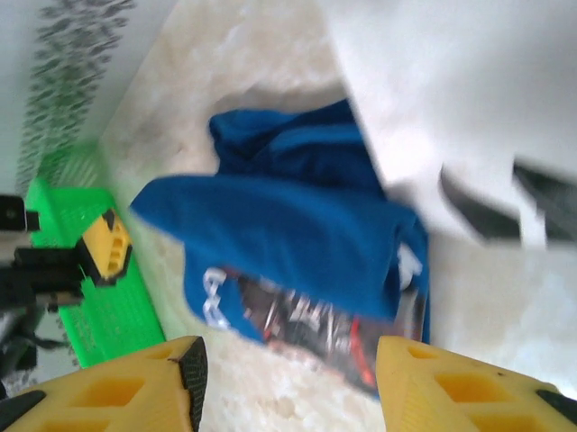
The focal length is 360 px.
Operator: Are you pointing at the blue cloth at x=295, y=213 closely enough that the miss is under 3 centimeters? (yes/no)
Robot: yes
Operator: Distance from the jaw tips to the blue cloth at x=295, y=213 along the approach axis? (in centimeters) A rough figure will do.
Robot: approximately 13 centimeters
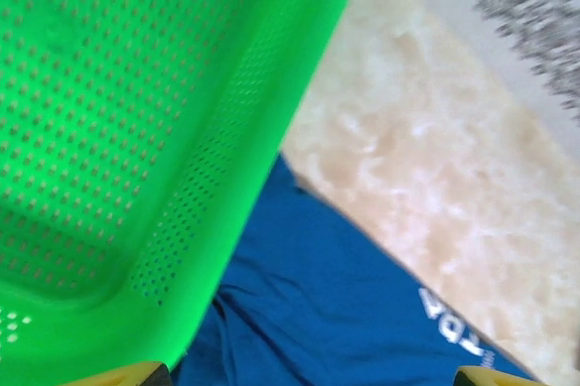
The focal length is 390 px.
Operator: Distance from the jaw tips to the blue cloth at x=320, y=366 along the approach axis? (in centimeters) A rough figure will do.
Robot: approximately 16 centimeters
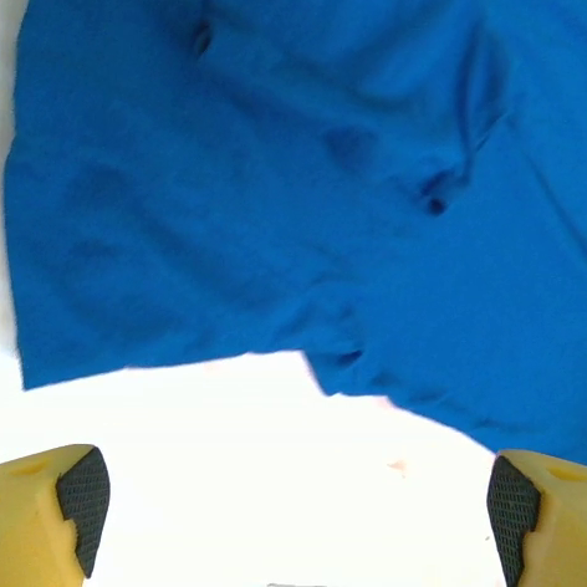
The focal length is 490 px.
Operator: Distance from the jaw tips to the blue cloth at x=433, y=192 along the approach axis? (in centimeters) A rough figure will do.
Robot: approximately 19 centimeters
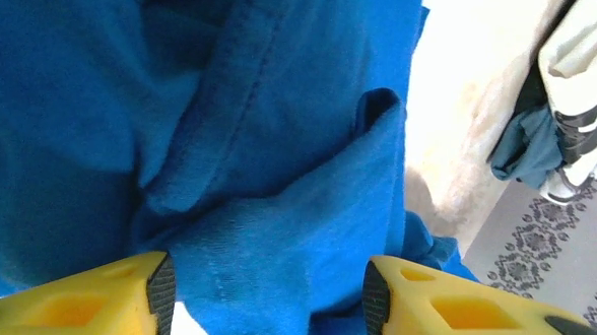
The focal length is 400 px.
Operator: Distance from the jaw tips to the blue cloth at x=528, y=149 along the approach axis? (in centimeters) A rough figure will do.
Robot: approximately 31 centimeters
